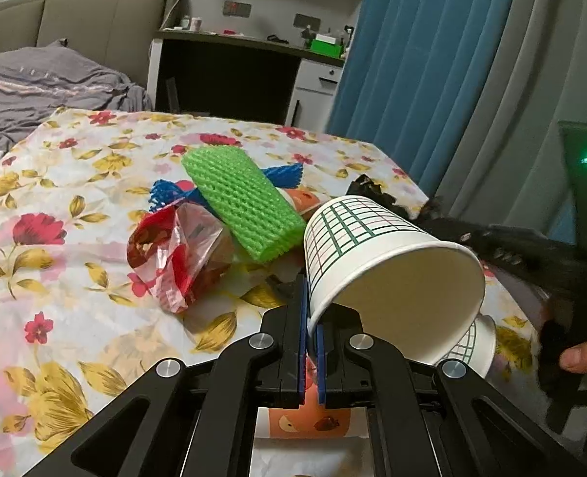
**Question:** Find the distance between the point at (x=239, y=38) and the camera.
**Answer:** 110.4 centimeters

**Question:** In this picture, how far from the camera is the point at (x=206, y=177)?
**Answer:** 23.8 centimeters

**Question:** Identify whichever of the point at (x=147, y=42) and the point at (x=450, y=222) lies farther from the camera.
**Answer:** the point at (x=147, y=42)

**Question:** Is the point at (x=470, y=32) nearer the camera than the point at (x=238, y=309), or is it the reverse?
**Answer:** the point at (x=238, y=309)

